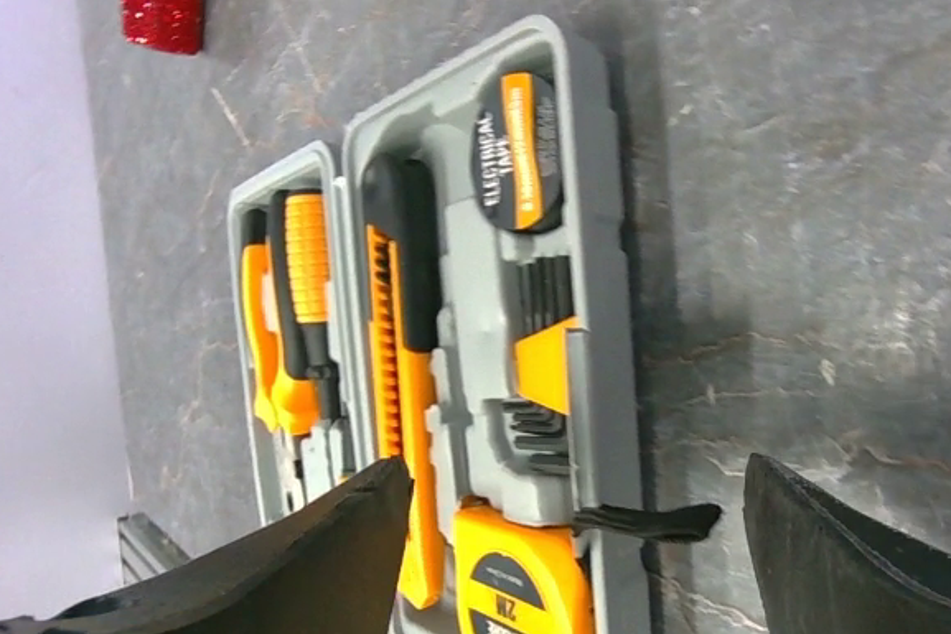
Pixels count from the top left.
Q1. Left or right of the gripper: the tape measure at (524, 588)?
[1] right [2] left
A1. [2] left

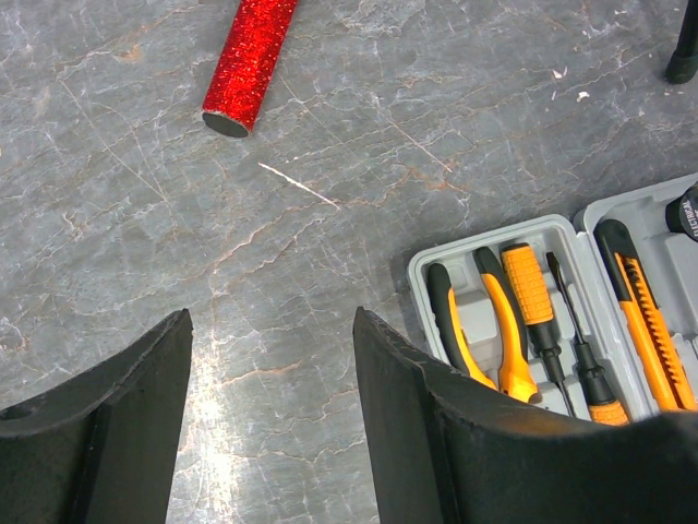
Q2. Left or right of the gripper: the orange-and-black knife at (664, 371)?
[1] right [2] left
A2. [1] right

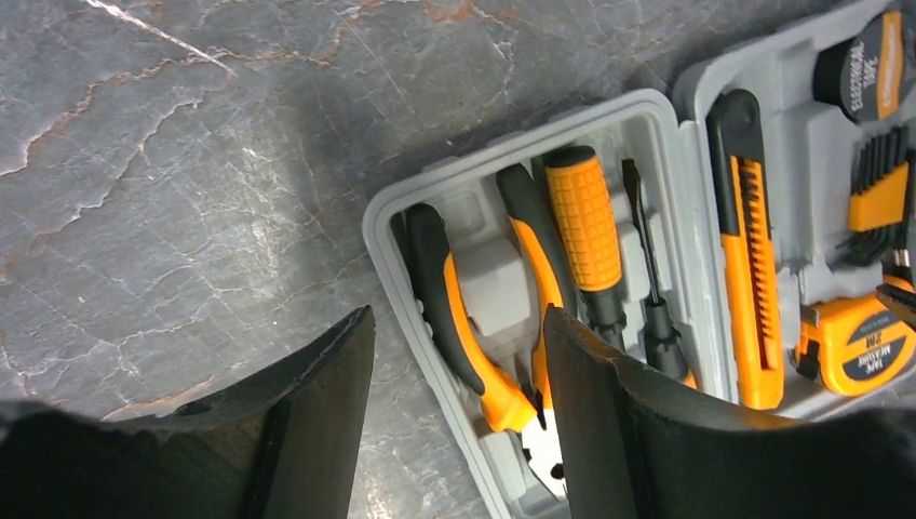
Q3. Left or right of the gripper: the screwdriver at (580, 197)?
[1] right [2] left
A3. [1] right

